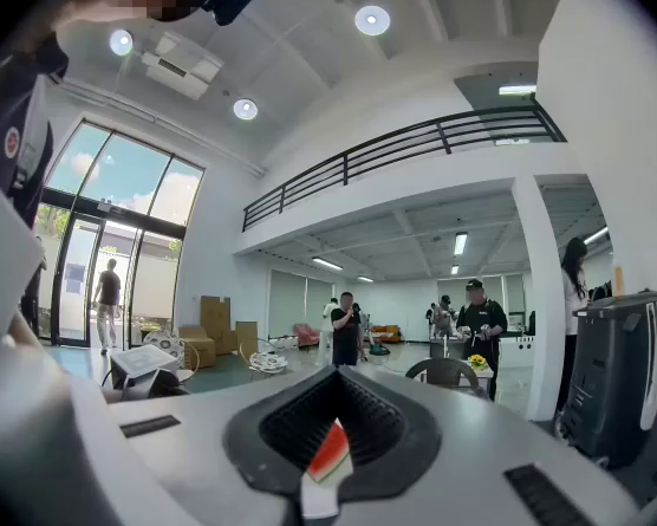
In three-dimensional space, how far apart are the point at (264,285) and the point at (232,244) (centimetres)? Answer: 129.3 centimetres
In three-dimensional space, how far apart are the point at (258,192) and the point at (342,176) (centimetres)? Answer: 265.6 centimetres
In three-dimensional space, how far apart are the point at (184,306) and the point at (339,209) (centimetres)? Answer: 341.2 centimetres
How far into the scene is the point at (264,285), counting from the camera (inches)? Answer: 175.5 inches
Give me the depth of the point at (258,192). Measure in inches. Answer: 168.9 inches
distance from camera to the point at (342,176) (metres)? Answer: 2.599 metres
